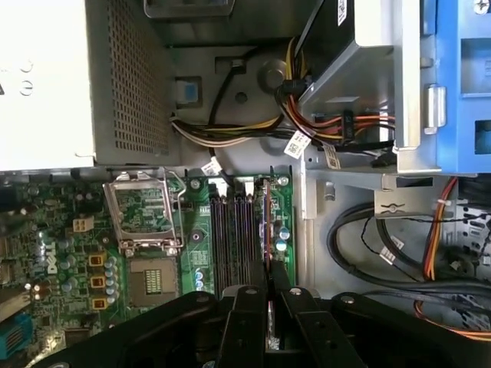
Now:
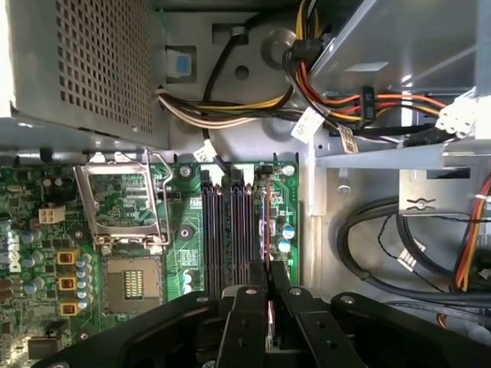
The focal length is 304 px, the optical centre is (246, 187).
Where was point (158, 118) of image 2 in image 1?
[171, 140]
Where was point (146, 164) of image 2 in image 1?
[163, 180]
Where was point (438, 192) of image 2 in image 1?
[406, 198]
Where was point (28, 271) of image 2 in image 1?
[63, 272]
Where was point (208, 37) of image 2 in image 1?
[211, 68]
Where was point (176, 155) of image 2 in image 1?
[186, 170]
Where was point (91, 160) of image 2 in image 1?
[118, 178]
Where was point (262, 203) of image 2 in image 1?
[262, 208]
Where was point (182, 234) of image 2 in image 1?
[194, 237]
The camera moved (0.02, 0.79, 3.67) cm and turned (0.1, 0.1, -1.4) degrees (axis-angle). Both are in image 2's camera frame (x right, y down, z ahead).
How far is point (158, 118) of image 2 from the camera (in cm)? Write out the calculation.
Same point in image 1: (171, 140)
Lens distortion: small
Without the rotation = (171, 140) rotated by (-0.1, -0.1, 1.4) degrees = (172, 139)
Disparity in y = 139 - 118 = 21 px
Pixels from centre = 139 - 187 = -48 px
Depth = (focal length × move down - pixels from centre × move ahead) / disparity = (304 × 0.79 - (-48) × 3.67) / 21 = (240.16 - (-176.16)) / 21 = 416.32 / 21 = 19.8 cm
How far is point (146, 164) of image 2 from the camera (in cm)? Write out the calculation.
Same point in image 1: (163, 180)
Lens distortion: small
Without the rotation = (163, 180) rotated by (-0.1, -0.1, 1.4) degrees = (163, 178)
Disparity in x = 163 - 146 = 17 px
Pixels from centre = 163 - 246 = -83 px
Depth = (focal length × move right - pixels from centre × move ahead) / disparity = (304 × 0.02 - (-83) × 3.67) / 17 = (6.08 - (-304.61)) / 17 = 310.69 / 17 = 18.3 cm
